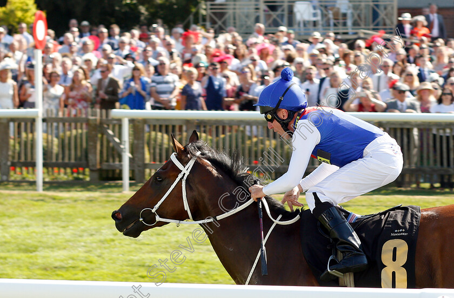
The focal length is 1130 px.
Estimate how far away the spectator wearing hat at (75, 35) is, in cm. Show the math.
Edges: (70, 27), (79, 42)
Actual size ≈ 36.2 cm
Size in pixels = √((79 − 70)² + (42 − 27)²) = 17 px
Depth = focal length × actual size / size in pixels = 1130 × 36.2 / 17 = 2406.2 cm
